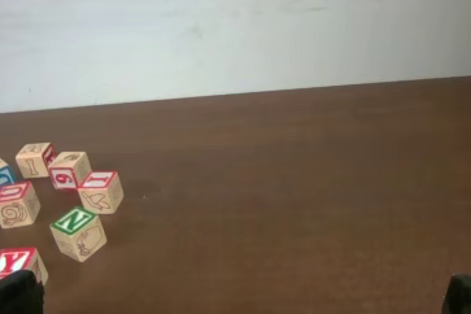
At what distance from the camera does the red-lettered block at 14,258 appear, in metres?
Approximately 0.319 m

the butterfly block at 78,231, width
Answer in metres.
Approximately 0.041 m

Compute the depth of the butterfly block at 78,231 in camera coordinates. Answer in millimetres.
Approximately 344 mm

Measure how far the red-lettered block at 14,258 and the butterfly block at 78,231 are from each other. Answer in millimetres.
Approximately 49 mm

